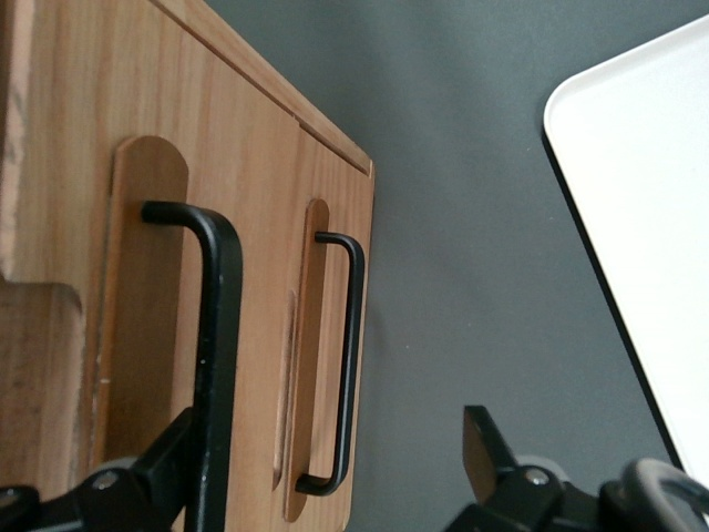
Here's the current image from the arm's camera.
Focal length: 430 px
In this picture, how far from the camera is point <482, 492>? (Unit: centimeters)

Point <482, 492> sits about 11.4 cm away.

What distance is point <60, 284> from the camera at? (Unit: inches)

Roughly 4.4 in from the viewpoint.

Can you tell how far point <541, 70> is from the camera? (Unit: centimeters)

35.4 cm from the camera.

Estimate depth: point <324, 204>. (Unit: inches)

It's 11.0 in away.

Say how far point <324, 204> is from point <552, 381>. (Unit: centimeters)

They're about 23.8 cm apart.

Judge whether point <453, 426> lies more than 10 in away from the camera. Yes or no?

yes

